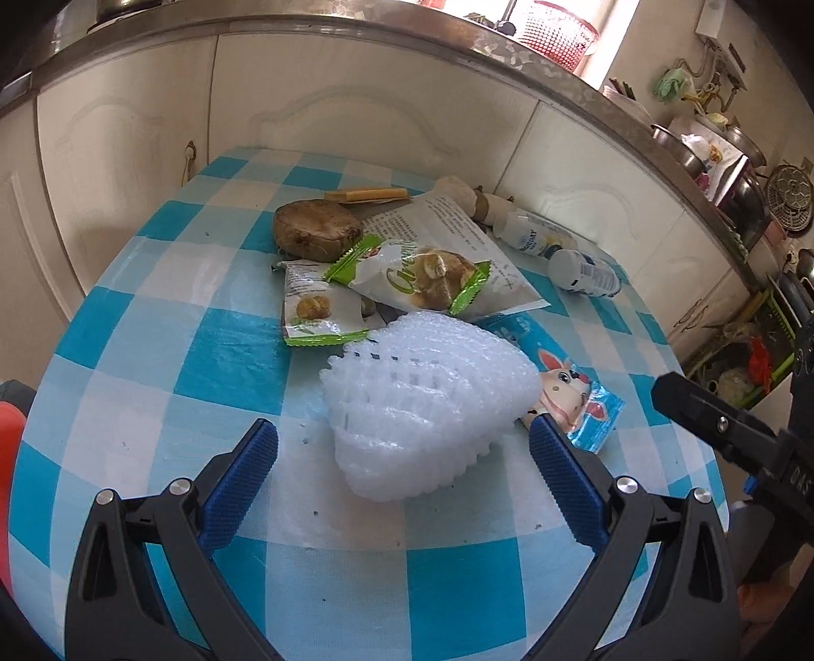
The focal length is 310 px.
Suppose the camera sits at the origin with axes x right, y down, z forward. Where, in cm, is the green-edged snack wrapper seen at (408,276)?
[0.3, -2.9, 15.7]
